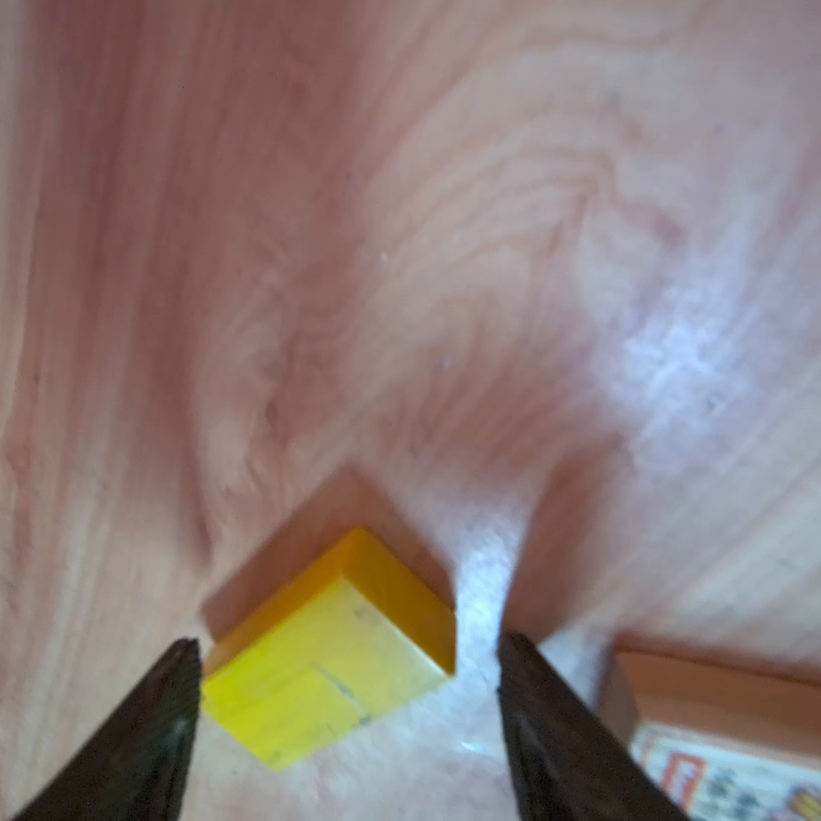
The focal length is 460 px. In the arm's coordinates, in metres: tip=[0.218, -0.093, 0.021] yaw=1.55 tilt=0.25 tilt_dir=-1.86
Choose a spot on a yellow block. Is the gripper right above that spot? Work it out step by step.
Yellow block: pixel (327, 682)
Where the gripper would land: (355, 663)
Offset right in the picture ≈ -0.005 m
Offset up in the picture ≈ -0.002 m
Picture right, in the arm's axes = (cos(yaw), sin(yaw)) = (cos(1.55), sin(1.55)) = (0.021, 1.000)
Picture up, in the arm's axes = (-sin(yaw), cos(yaw)) = (-1.000, 0.021)
Move = offset right · picture right + offset up · picture up = -0.005 · (0.021, 1.000) + (-0.002) · (-1.000, 0.021) = (0.002, -0.005) m
New position = tip + move = (0.218, -0.093) + (0.002, -0.005) = (0.220, -0.098) m
Distance to move = √(0.002² + (-0.005)²) = 0.005 m
Lined up (within 0.02 m)? 0.005 < 0.02, so yes
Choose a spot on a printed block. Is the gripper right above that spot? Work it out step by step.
Printed block: pixel (775, 753)
Where the gripper would land: (355, 663)
Offset right in the picture ≈ 0.072 m
Offset up in the picture ≈ 0.004 m
Picture right, in the arm's axes = (cos(yaw), sin(yaw)) = (cos(1.55), sin(1.55)) = (0.021, 1.000)
Picture up, in the arm's axes = (-sin(yaw), cos(yaw)) = (-1.000, 0.021)
Move = offset right · picture right + offset up · picture up = 0.072 · (0.021, 1.000) + 0.004 · (-1.000, 0.021) = (-0.002, 0.072) m
New position = tip + move = (0.218, -0.093) + (-0.002, 0.072) = (0.216, -0.021) m
Distance to move = √((-0.002)² + 0.072²) = 0.072 m
Lined up (within 0.02 m)? 0.072 ≥ 0.02, so no
